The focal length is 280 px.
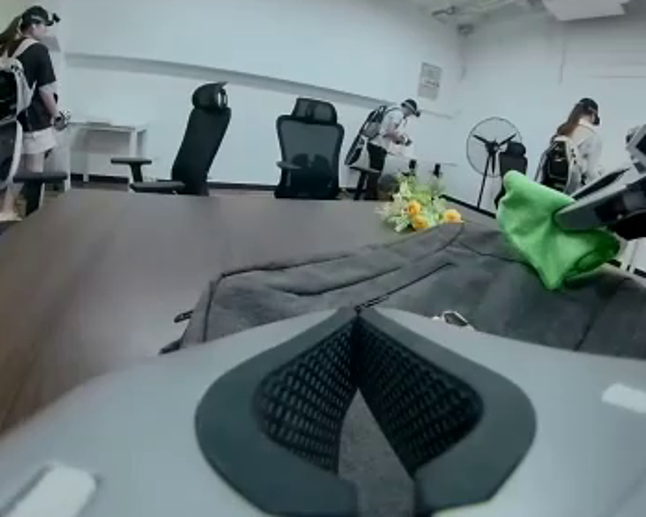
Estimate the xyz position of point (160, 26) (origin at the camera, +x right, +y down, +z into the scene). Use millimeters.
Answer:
(-1857, -2302, 2111)

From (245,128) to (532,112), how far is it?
3.765 m

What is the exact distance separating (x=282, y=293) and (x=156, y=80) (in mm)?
3407

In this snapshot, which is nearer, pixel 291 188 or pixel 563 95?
pixel 291 188

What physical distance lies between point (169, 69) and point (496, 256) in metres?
3.491

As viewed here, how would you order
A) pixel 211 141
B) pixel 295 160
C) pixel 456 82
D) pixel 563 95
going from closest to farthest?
pixel 211 141 → pixel 295 160 → pixel 563 95 → pixel 456 82

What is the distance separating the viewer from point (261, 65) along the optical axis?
2.690m

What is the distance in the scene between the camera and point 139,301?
0.300 meters

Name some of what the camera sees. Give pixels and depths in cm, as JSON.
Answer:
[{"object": "backpack", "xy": [406, 286], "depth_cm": 32.2}, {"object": "cloth", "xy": [556, 230], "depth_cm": 26.3}]

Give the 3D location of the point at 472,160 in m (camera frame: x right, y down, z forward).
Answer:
(1.928, -1.181, 3.103)

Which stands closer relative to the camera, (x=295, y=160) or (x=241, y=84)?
(x=295, y=160)

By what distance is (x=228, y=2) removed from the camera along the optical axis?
2187 millimetres

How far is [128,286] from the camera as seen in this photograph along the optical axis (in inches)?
12.47

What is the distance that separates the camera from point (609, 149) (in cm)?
199.5

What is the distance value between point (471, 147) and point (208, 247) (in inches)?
140.39

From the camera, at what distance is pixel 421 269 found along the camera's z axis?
0.347 meters

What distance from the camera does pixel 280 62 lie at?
272.7 cm

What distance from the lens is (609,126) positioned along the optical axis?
191.6 centimetres
